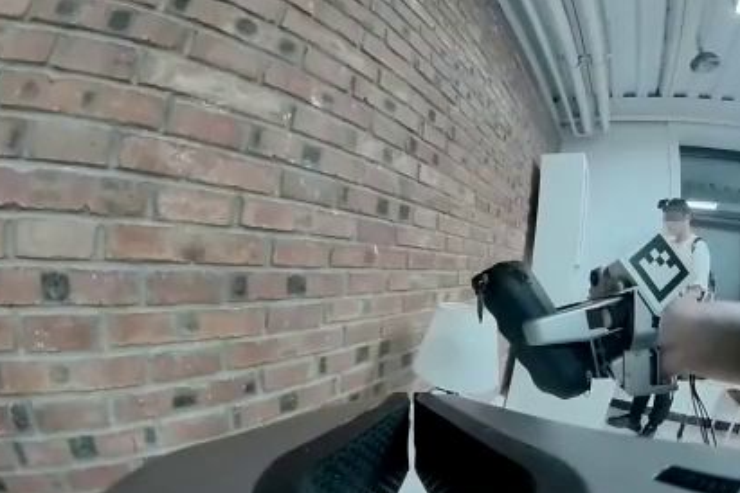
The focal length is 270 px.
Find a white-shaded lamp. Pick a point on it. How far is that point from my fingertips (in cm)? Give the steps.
Where the fingertips would meet: at (424, 380), depth ≈ 11.0 cm
White-shaded lamp: at (456, 358), depth ≈ 58.3 cm
Forward = object depth − fingertip depth = 58.3 − 11.0 = 47.3 cm
Right of the fingertips ≈ 10.5 cm
Down from the fingertips ≈ 17.9 cm
Distance = √(forward² + right² + down²) = √(47.3² + 10.5² + 17.9²) = 51.7 cm
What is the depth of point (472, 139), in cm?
94.5
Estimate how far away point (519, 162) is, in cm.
139.7
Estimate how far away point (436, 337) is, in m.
0.62
